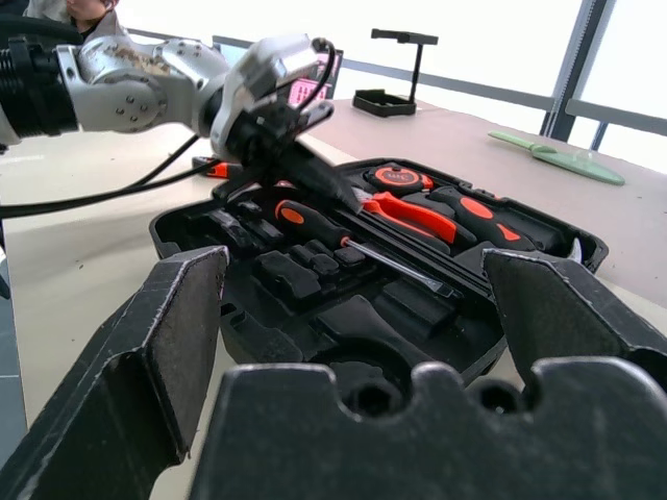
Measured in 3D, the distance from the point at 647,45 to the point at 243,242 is 88.3cm.
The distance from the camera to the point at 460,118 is 81.5cm.
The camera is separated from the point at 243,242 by 30.1cm.
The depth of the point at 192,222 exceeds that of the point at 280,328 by 8.3cm.
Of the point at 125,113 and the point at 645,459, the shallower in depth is the point at 645,459.
